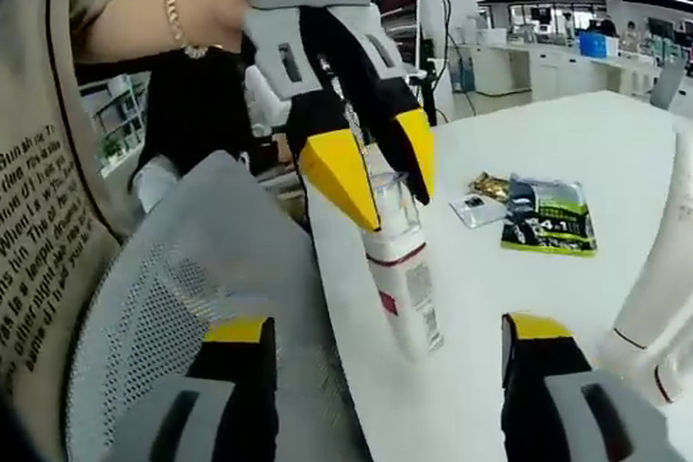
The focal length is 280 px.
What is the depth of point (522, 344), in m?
0.08
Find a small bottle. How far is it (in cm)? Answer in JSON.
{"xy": [395, 249], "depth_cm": 13.6}
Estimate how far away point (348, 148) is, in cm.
11.7
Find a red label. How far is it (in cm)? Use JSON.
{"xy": [389, 304], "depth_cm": 15.2}
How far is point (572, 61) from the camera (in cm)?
193.0
